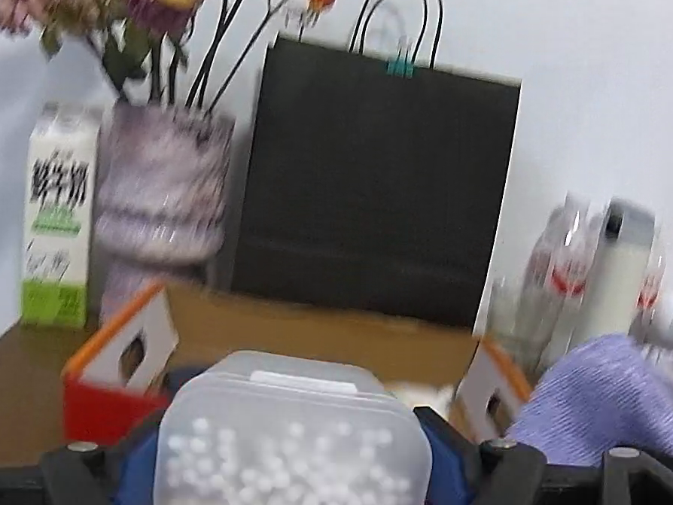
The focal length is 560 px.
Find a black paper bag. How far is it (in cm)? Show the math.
Location: (375, 197)
Edges: (254, 120), (508, 169)
Span in pixels = sqrt((508 - 254)**2 + (169 - 120)**2) = 259 px
Real span ~ 25.3 cm
Distance = focal length * real span / span in pixels = 560 * 25.3 / 259 = 54.7 cm
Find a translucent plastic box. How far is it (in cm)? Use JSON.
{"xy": [291, 476], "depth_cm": 11.7}
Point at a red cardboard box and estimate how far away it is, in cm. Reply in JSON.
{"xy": [104, 405], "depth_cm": 32.7}
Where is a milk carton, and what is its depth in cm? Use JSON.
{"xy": [56, 221], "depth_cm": 54.0}
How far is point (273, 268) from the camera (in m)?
0.551
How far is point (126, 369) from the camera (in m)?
0.427
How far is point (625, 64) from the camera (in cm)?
61.4
